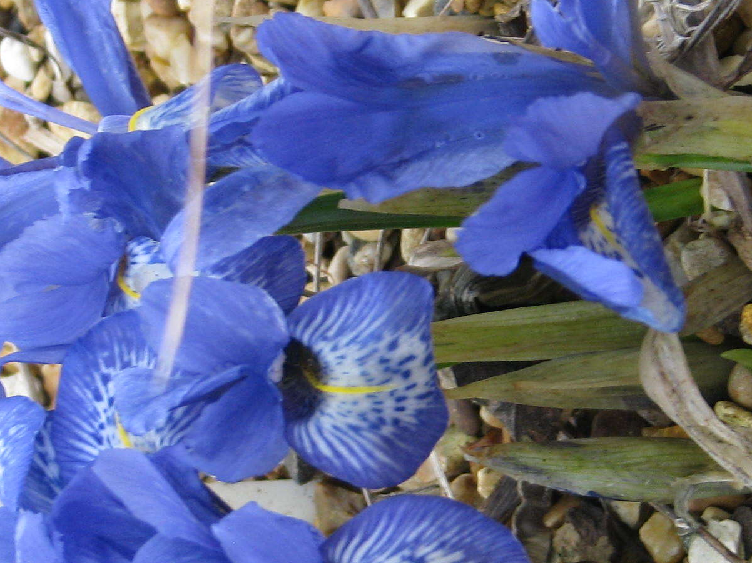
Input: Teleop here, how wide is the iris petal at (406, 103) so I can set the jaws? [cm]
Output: Looks like 2.1 centimetres.
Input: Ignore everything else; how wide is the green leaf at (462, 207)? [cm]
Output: 0.5 centimetres
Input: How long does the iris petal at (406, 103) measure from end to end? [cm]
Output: About 5.0 centimetres.
